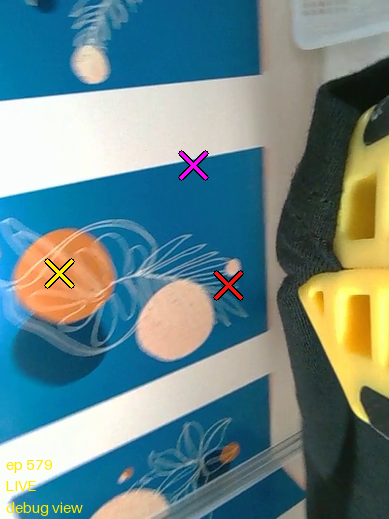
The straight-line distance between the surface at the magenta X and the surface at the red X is 10.1 in.
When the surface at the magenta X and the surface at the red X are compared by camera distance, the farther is the surface at the red X.
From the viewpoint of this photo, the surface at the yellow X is 24.1 in away.
